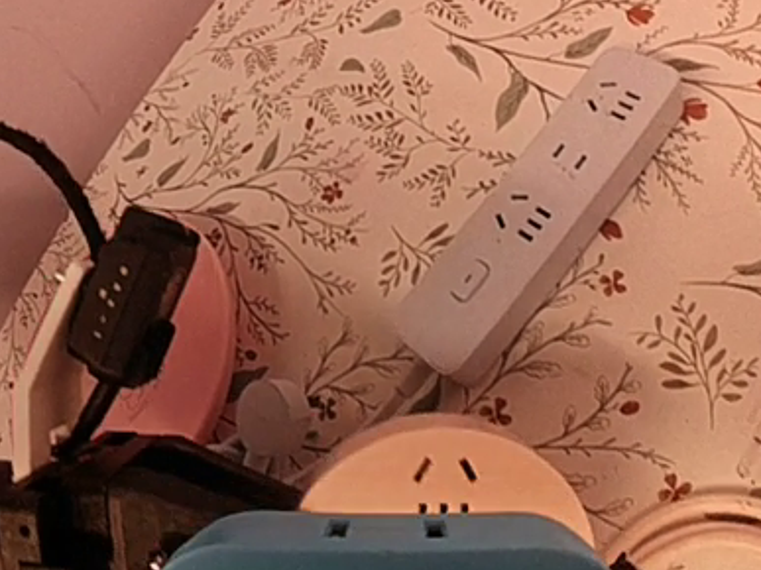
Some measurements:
[request] Am I right that the white power strip at (512,254) is wider than 0.02 metres? Reply YES or NO.
[reply] YES.
